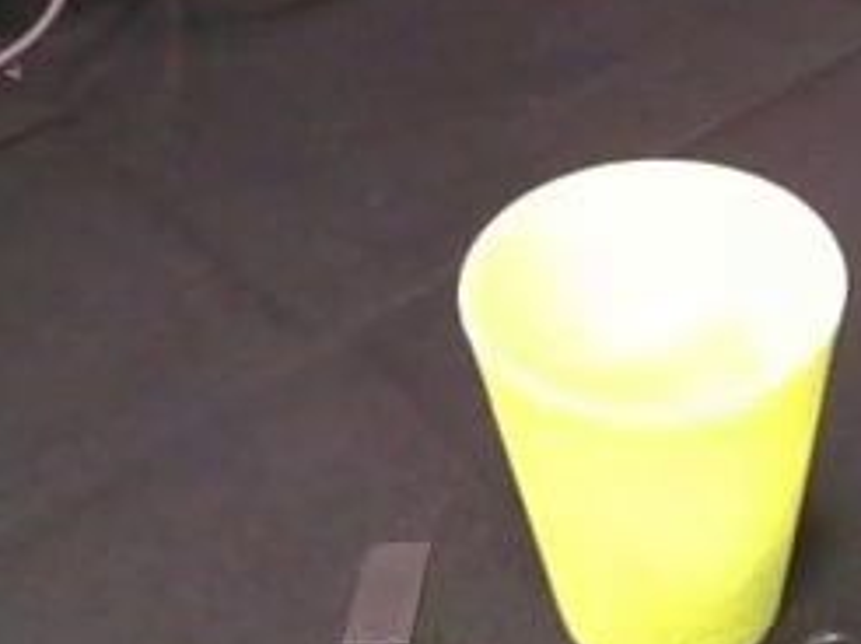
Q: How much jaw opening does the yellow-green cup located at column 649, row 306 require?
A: Approx. 5.5 centimetres.
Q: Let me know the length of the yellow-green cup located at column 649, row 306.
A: Approx. 9.3 centimetres.
